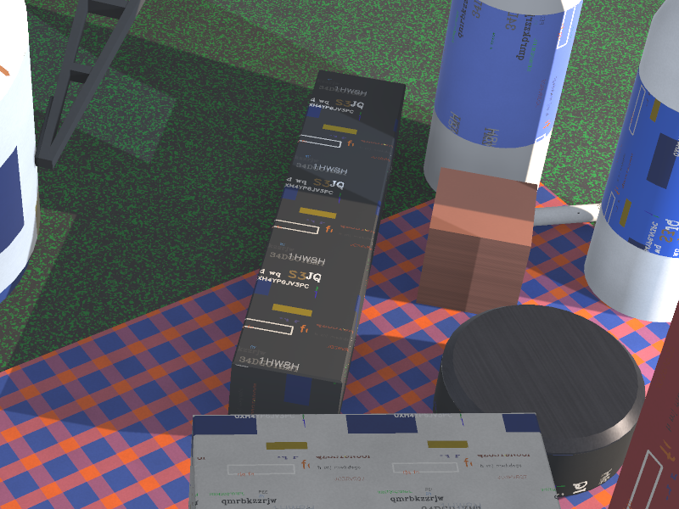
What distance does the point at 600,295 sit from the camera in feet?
2.292

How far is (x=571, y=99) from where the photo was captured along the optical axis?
2.709 feet

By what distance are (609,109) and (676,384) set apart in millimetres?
434

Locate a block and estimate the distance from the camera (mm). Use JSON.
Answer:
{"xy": [477, 242], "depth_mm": 656}

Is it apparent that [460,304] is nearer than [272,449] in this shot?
No

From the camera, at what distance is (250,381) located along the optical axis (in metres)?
0.597

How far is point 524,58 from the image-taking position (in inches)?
26.83

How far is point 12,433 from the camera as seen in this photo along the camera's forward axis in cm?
60.3

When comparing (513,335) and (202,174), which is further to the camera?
(202,174)

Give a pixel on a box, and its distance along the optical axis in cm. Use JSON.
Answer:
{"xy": [319, 252], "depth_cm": 64.7}

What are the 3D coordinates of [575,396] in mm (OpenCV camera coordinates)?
(96, 58, 601)

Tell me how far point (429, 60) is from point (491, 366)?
28.0 cm

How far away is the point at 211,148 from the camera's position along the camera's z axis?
2.493 feet

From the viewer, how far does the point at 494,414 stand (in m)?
0.544

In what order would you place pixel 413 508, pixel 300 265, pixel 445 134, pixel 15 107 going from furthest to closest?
1. pixel 445 134
2. pixel 300 265
3. pixel 413 508
4. pixel 15 107

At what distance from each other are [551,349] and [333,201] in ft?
0.406

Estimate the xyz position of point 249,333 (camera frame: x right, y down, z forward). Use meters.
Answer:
(-0.037, 0.032, 0.605)

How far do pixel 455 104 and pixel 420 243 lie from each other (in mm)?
69

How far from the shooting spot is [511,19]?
668 millimetres
